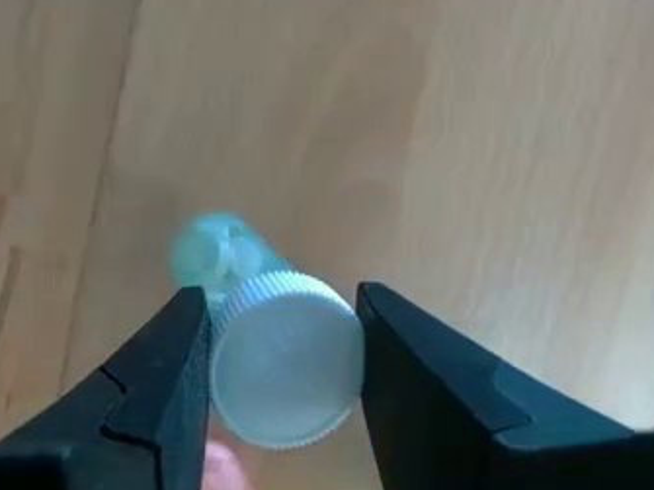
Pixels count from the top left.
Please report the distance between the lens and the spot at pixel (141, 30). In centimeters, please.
27.5 cm
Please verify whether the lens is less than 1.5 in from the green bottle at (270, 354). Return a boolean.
False
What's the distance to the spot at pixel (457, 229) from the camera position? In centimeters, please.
34.9 cm
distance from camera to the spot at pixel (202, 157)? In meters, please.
0.298 m
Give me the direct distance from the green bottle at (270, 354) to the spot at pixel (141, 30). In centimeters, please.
22.7 cm
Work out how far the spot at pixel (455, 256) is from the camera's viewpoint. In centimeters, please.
35.0 cm
